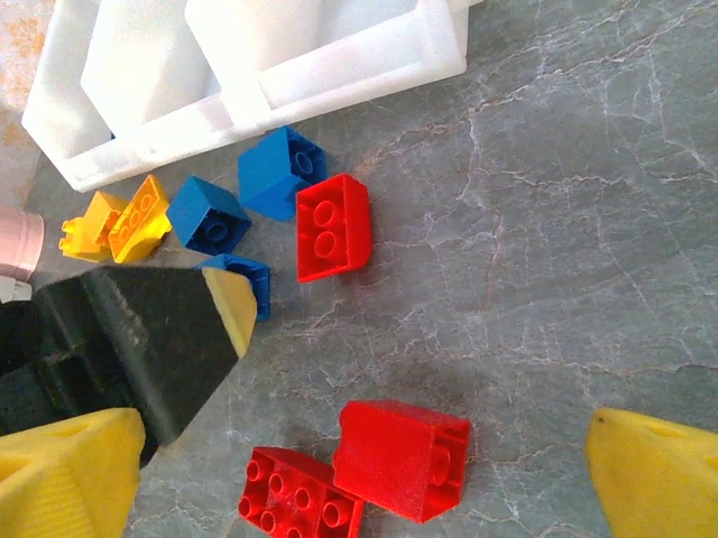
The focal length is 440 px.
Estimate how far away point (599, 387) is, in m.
0.149
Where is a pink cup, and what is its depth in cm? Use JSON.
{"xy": [20, 229], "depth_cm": 47.3}
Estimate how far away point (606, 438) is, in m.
0.087
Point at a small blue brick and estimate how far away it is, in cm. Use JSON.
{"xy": [208, 219], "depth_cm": 26.6}
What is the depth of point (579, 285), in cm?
15.9
